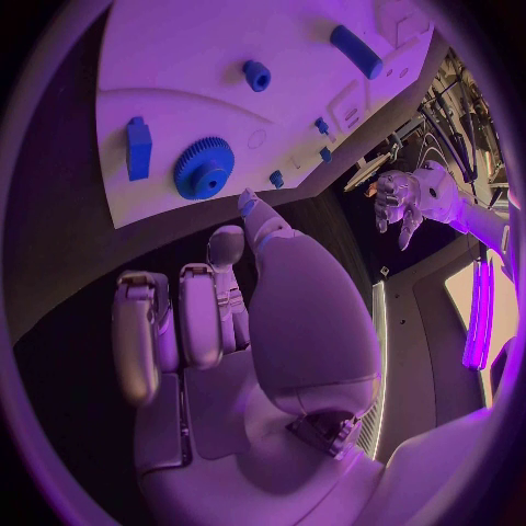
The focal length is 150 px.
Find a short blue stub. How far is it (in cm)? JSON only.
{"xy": [139, 169], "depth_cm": 5.9}
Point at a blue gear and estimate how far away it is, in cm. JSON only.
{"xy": [203, 169], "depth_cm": 10.9}
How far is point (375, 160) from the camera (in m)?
1.069
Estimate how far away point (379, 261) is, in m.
2.175
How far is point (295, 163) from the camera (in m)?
0.219
